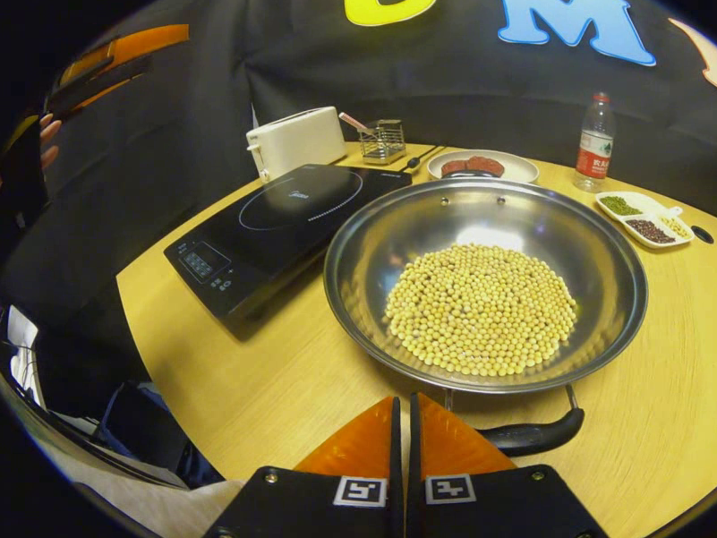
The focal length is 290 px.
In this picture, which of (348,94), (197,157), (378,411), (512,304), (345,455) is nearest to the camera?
(345,455)

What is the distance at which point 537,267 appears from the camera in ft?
0.851

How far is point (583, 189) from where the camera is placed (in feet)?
1.284

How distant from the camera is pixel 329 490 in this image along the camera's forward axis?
5.8 cm

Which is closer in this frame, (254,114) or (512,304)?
(512,304)

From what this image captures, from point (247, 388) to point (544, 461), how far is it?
25.4 centimetres

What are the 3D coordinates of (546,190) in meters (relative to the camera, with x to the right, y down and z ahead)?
(0.205, -0.104, 0.260)

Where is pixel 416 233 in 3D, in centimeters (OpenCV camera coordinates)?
(6.4, -4.5, 31.3)

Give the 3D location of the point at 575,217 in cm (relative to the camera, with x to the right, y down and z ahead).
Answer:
(22.5, -6.5, 23.6)

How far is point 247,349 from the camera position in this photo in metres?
0.270

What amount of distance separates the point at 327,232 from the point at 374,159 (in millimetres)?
372

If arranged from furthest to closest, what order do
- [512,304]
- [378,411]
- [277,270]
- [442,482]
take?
[277,270], [512,304], [378,411], [442,482]

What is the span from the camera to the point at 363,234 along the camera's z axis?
28.0 cm

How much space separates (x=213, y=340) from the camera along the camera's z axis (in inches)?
11.36

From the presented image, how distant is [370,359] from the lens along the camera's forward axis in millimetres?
235

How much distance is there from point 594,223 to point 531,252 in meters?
0.084

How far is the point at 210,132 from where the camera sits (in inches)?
38.87

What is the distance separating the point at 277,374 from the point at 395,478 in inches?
7.68

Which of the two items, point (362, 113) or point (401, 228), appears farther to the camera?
point (362, 113)

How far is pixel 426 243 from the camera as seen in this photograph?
314 millimetres

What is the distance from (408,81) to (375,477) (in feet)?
2.639

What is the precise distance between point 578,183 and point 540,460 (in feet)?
1.713

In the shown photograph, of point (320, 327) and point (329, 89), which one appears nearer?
point (320, 327)
